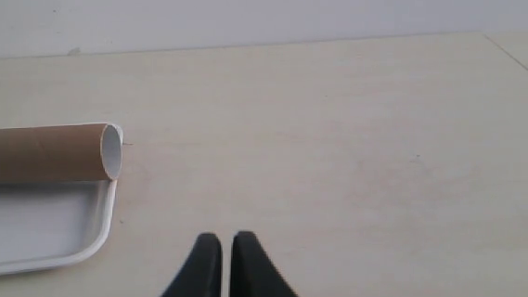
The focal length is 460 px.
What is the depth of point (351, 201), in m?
0.366
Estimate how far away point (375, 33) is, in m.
0.636
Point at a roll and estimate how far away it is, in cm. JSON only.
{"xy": [60, 153], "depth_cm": 36.6}
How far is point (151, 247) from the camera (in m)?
0.339
